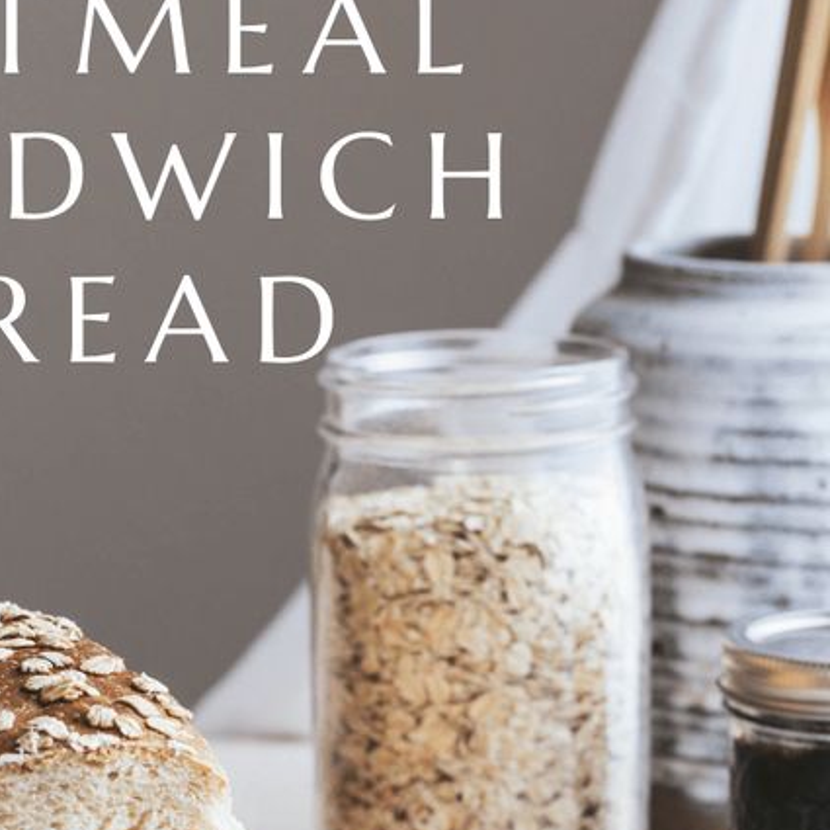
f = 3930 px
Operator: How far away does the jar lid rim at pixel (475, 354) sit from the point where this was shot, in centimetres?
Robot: Estimated at 111.1 centimetres.
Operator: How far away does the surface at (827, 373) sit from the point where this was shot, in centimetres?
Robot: Estimated at 111.3 centimetres.
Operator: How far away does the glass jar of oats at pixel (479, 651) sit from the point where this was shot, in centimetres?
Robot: Estimated at 105.3 centimetres.
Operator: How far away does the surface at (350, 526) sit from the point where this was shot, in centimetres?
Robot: Estimated at 106.7 centimetres.
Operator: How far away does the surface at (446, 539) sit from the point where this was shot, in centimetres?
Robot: Estimated at 105.3 centimetres.
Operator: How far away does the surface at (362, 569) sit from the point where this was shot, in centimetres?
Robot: Estimated at 106.1 centimetres.
